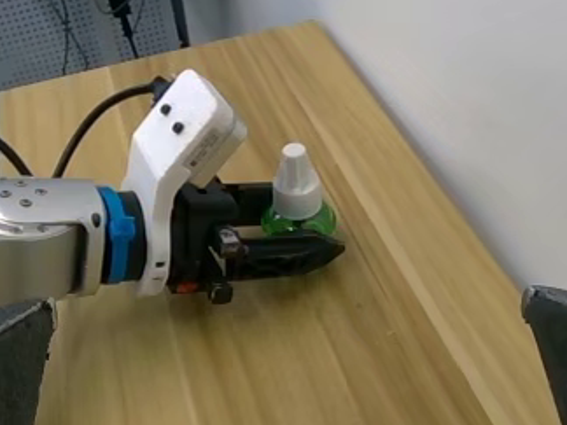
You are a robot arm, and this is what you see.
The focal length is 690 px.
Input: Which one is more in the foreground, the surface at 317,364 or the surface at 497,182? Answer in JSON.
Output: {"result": "surface at 317,364"}
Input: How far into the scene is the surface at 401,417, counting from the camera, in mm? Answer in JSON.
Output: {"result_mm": 329}
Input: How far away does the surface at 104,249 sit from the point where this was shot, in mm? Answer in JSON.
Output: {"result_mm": 333}
